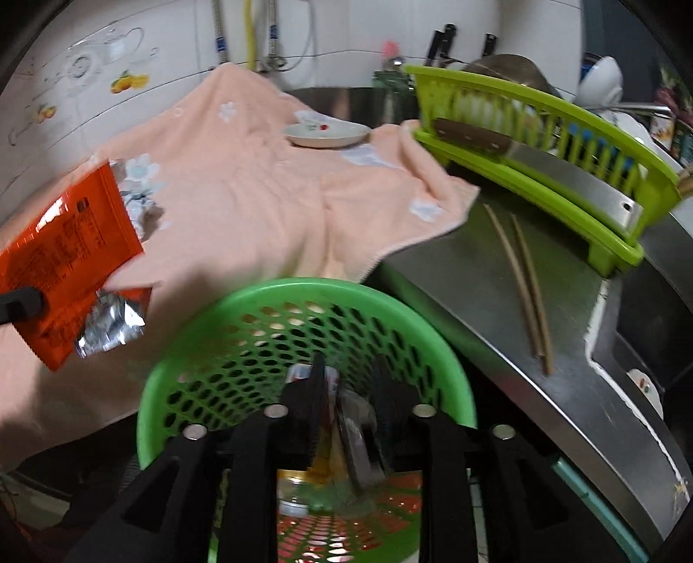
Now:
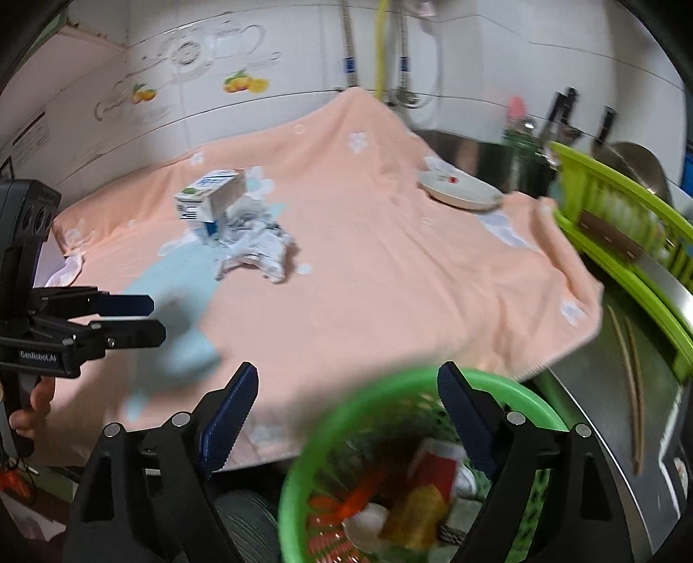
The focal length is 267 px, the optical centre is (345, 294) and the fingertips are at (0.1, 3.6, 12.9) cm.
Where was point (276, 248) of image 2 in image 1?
[138, 212]
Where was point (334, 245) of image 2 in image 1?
[192, 201]
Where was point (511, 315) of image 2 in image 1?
[341, 220]
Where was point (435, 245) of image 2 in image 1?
[278, 179]
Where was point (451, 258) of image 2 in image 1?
[288, 185]
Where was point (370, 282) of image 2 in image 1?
[211, 221]
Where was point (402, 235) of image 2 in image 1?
[252, 180]
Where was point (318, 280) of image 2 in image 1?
[172, 230]
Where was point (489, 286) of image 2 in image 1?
[315, 197]
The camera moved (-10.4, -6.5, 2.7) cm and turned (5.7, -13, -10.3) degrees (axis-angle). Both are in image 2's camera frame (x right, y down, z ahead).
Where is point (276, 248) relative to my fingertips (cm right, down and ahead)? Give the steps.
Match in image 1: (138, 212)
Lens distortion: too large to triangulate
Depth by eye ≈ 28.8 cm
Right of the camera ≈ -7.7 cm
Down from the camera ≈ -5.1 cm
From the fingertips = (right, down, depth) - fingertips = (-7.7, -5.1, 28.8) - (0.1, 3.6, 12.9) = (-7.8, -8.7, 15.9) cm
Between the fingers? no
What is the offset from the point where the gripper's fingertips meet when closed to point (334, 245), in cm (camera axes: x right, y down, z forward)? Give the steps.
Match in image 1: (192, 201)
Lens distortion: too large to triangulate
Depth by eye ≈ 35.2 cm
Right of the camera = (x - centre x) × depth / focal length = (334 - 345) × 35.2 / 267 = -1.5 cm
Down from the camera = (y - centre y) × depth / focal length = (245 - 294) × 35.2 / 267 = -6.5 cm
From the fingertips = (right, down, depth) - fingertips = (-1.5, -6.5, 35.2) - (0.1, 3.6, 12.9) = (-1.6, -10.1, 22.3) cm
Between the fingers? no
